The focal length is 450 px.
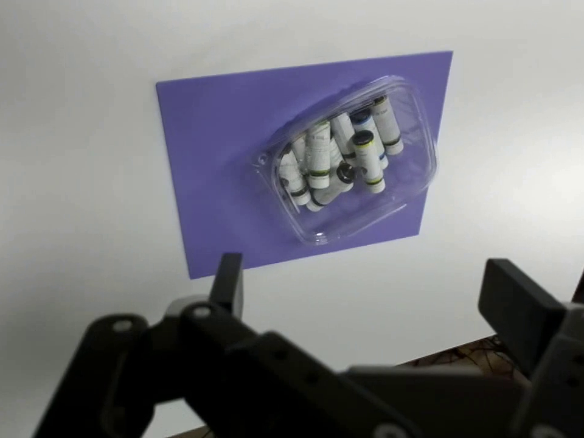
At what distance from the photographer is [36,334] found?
55.7cm

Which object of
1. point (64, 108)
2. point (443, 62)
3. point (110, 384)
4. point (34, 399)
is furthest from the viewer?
point (34, 399)

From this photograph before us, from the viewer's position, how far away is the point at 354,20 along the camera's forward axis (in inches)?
17.85

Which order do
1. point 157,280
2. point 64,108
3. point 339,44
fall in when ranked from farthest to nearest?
point 157,280
point 339,44
point 64,108

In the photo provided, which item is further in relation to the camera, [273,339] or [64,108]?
[64,108]

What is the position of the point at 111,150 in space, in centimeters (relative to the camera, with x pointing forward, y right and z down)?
(45.5, -18.6, -7.0)

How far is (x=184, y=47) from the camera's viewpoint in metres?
0.42

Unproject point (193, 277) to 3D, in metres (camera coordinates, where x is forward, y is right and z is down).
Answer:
(0.579, -0.129, 0.077)

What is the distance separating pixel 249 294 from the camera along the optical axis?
2.051ft

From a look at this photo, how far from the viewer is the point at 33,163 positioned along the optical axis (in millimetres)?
440

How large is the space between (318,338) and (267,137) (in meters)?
0.37

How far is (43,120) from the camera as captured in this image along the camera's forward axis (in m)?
0.42

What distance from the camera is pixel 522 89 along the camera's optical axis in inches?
22.20

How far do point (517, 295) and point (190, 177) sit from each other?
0.41 m

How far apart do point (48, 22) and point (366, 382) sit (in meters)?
0.42

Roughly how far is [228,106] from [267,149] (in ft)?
0.23

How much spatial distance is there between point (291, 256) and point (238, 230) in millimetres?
92

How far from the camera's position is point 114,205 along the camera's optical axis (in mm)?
490

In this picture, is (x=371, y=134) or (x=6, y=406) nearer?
(x=371, y=134)

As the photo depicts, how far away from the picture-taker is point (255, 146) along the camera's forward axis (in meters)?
0.50

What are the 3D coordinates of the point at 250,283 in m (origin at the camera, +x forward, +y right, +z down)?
(0.614, -0.057, 0.089)

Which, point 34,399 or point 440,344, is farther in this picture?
point 440,344

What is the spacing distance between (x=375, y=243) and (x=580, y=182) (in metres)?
0.34
